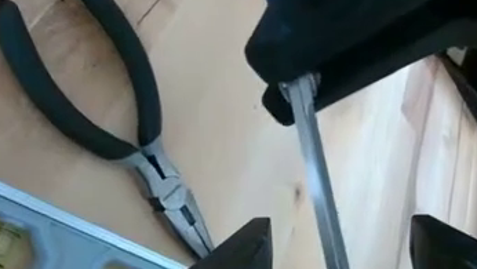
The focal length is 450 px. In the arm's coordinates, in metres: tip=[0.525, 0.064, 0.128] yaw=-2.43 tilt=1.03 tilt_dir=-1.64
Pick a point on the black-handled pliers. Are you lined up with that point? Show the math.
Black-handled pliers: at (144, 90)
Where the gripper would land if it went straight down: (114, 253)
Error right in the image: about 0.005 m
Error up in the image: about 0.073 m
Image right, in the arm's axes = (cos(yaw), sin(yaw)) = (cos(-2.43), sin(-2.43)) = (-0.757, -0.653)
Image up, in the arm's axes = (-sin(yaw), cos(yaw)) = (0.653, -0.757)
Move = error right * image right + error up * image up = 0.005 * (-0.757, -0.653) + 0.073 * (0.653, -0.757) = (0.044, -0.059) m
New position = tip + move = (0.525, 0.064) + (0.044, -0.059) = (0.569, 0.005) m
Length of the move = sqrt(0.044^2 + (-0.059)^2) = 0.074 m
Lined up (within 0.02 m)? 0.074 >= 0.02, so no
